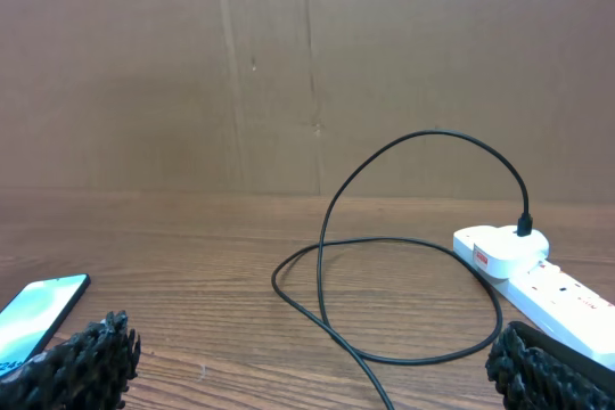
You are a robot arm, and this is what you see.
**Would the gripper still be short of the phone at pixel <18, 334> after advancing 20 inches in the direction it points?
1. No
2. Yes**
1

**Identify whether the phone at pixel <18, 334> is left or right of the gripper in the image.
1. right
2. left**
2

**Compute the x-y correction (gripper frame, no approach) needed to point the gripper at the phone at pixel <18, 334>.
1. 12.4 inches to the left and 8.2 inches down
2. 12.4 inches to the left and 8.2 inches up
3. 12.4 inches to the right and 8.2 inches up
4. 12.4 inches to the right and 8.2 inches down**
1

